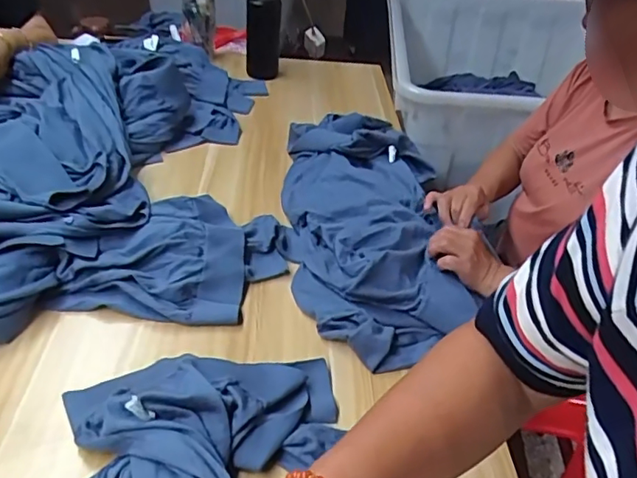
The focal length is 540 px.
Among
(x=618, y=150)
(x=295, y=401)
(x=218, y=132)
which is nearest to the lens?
(x=295, y=401)

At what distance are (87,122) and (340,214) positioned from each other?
1.437 ft

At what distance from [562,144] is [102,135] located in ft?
2.389

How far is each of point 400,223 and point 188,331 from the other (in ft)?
1.157

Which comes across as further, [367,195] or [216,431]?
[367,195]

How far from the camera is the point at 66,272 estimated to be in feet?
2.337

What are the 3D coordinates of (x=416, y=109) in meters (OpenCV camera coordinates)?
(0.221, -0.290, 1.216)

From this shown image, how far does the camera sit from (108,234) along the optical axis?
0.759 metres

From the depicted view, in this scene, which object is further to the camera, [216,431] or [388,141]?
[388,141]

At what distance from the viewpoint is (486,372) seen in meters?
0.348

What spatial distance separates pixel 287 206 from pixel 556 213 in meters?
0.420

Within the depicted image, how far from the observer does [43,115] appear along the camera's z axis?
867 millimetres

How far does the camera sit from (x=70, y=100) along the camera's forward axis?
922 mm

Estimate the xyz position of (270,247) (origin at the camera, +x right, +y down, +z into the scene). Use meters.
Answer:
(-0.072, 0.013, 0.821)

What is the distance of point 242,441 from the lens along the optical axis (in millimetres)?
558

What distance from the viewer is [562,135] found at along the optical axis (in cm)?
86.0

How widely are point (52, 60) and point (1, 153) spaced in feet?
1.129

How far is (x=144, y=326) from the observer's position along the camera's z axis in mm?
701

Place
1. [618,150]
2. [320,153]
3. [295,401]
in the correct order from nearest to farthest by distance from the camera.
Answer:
[295,401] → [618,150] → [320,153]

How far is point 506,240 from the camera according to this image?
38.49 inches

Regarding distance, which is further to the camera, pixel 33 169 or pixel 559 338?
pixel 33 169

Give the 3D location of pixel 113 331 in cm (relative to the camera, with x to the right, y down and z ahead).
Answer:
(-26.2, 11.9, 69.6)

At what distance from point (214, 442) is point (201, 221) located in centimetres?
35.0
